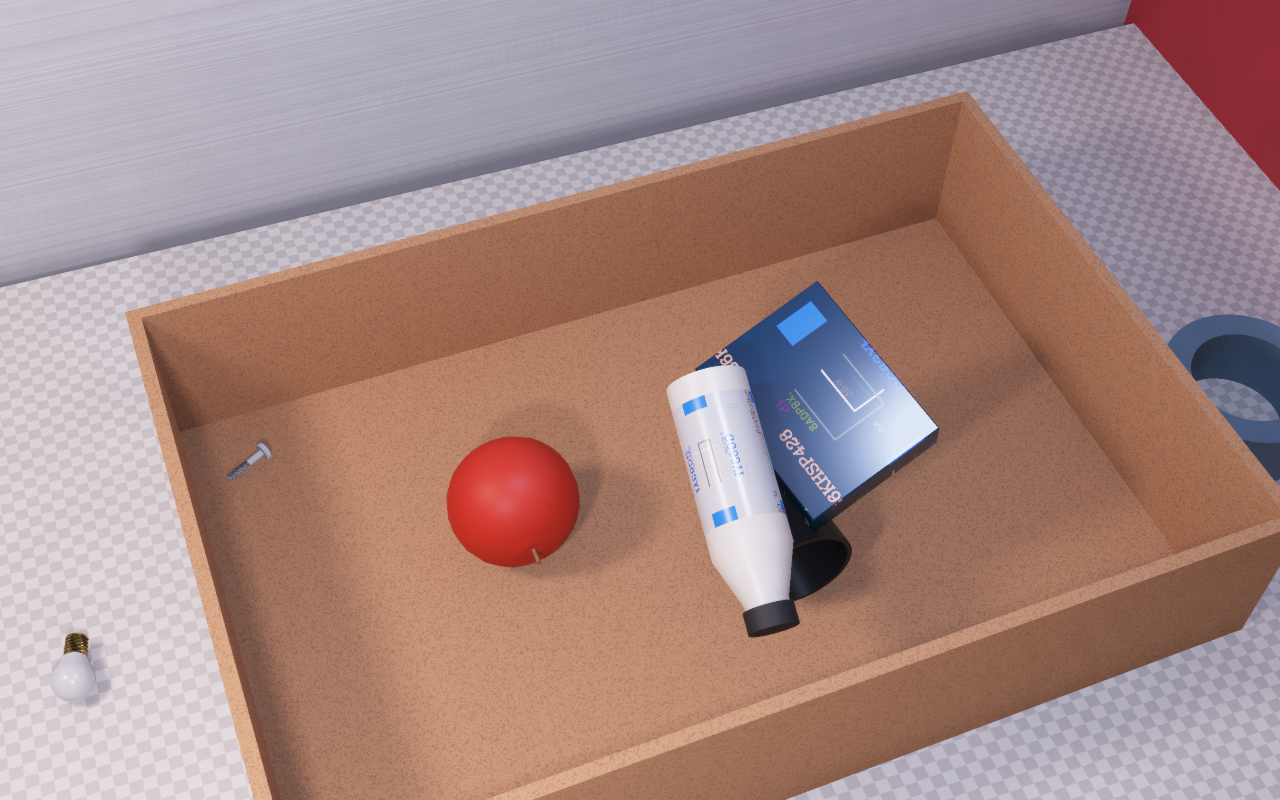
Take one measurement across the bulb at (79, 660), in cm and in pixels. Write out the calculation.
Actual size ~ 4.2 cm
Opposite edges: (65, 700), (88, 637)
Size in pixels = sqrt((88 - 65)**2 + (700 - 637)**2) = 67 px
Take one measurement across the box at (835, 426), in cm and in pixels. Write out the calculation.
Actual size ~ 12.2 cm
Opposite edges: (759, 322), (878, 484)
Size in pixels = sqrt((878 - 759)**2 + (484 - 322)**2) = 201 px
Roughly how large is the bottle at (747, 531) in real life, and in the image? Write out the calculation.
Actual size ~ 15.5 cm
Opposite edges: (702, 369), (775, 632)
Size in pixels = sqrt((775 - 702)**2 + (632 - 369)**2) = 273 px
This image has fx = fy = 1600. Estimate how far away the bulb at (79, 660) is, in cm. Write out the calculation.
Depth = focal length * actual size / size in pixels = 1600 * 4.2 / 67 = 100.3 cm
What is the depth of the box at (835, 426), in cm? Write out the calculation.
Depth = focal length * actual size / size in pixels = 1600 * 12.2 / 201 = 97.1 cm
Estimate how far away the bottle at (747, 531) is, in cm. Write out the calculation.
Depth = focal length * actual size / size in pixels = 1600 * 15.5 / 273 = 90.8 cm
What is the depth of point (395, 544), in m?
1.04
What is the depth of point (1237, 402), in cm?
112.8
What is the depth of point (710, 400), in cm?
91.6
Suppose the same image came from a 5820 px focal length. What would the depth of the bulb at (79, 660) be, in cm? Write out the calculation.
Depth = focal length * actual size / size in pixels = 5820 * 4.2 / 67 = 364.8 cm
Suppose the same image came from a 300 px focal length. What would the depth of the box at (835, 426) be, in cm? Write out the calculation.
Depth = focal length * actual size / size in pixels = 300 * 12.2 / 201 = 18.2 cm
